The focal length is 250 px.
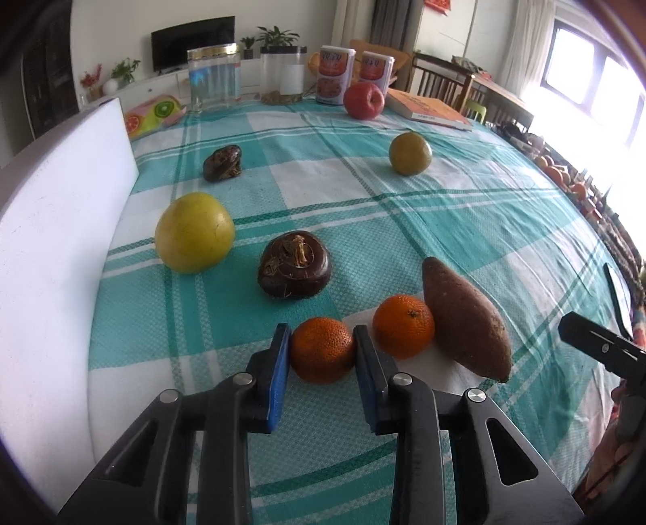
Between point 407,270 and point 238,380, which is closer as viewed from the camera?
point 238,380

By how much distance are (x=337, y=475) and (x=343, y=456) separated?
0.036 ft

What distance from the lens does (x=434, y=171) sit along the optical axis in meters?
0.278

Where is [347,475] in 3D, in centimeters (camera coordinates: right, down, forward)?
(1.4, 10.2, 9.0)

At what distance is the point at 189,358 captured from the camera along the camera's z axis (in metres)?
0.118

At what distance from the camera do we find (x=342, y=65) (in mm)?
338

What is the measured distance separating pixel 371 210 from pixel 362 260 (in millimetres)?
59

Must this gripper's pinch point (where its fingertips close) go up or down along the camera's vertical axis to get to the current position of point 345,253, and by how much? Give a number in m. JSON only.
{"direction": "up", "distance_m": 0.044}

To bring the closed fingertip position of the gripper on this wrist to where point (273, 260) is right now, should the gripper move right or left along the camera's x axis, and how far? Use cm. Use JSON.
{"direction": "left", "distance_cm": 2.6}

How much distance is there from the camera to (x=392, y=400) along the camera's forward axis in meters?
0.072

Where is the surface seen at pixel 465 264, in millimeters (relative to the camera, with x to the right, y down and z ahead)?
(122, -2, 184)

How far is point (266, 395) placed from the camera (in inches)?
2.84

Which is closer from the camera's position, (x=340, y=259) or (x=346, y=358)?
(x=346, y=358)

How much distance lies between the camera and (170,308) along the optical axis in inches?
5.27

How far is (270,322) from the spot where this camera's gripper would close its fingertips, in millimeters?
29

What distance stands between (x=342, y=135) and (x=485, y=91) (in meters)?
3.365

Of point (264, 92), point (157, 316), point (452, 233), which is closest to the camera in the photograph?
point (157, 316)

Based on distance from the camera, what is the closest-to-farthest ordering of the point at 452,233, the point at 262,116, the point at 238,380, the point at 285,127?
1. the point at 238,380
2. the point at 452,233
3. the point at 285,127
4. the point at 262,116

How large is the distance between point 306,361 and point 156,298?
10.8 centimetres

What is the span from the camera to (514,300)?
0.542ft

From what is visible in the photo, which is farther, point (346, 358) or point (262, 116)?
point (262, 116)

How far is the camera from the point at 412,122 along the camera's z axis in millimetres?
405

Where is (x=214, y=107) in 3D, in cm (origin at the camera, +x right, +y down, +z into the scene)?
(-18.3, -27.9, 34.1)

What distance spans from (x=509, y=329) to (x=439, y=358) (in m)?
0.076

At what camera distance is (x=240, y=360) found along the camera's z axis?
122 mm

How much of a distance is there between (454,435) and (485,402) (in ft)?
0.051

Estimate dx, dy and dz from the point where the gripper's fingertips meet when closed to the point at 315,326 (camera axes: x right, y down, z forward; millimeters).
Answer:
(-2, -8, -19)
